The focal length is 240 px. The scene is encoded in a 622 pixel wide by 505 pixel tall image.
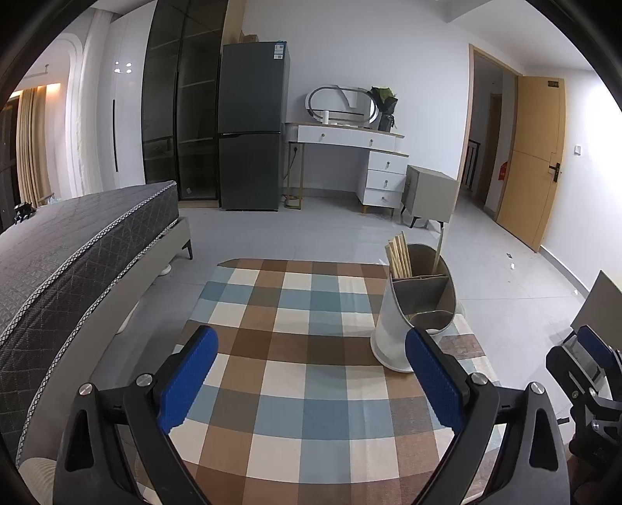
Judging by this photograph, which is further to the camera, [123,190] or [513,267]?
[513,267]

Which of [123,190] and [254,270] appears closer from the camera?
[254,270]

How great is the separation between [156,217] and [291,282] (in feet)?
2.420

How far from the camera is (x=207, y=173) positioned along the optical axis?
1.789m

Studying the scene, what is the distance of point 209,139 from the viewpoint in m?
1.624

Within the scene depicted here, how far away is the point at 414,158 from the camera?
2034 millimetres

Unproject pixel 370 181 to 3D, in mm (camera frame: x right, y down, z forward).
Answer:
(485, -672, 1806)

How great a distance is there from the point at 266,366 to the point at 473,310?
1.100 metres

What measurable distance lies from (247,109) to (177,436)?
182.8 centimetres

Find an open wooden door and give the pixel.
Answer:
[538, 155]

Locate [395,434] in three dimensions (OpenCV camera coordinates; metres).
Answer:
(0.116, 0.229, 0.251)

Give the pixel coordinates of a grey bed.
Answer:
(78, 248)

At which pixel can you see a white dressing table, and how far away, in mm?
(348, 138), 1609 mm

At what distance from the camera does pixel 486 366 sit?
33.5 cm

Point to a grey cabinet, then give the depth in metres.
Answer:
(430, 194), 1.633 metres

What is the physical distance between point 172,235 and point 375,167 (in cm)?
152.6

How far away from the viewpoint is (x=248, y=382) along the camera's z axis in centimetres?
31.7

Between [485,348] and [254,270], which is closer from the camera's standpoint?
[254,270]

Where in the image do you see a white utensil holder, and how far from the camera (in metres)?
(411, 307), 0.343 metres

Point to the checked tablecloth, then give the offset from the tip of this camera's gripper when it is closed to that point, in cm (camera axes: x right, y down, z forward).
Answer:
(311, 349), offset (0.2, 10.5, 25.1)

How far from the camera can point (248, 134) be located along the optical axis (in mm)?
1533

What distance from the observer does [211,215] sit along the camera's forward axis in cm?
177.2

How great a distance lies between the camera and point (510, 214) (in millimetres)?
2112
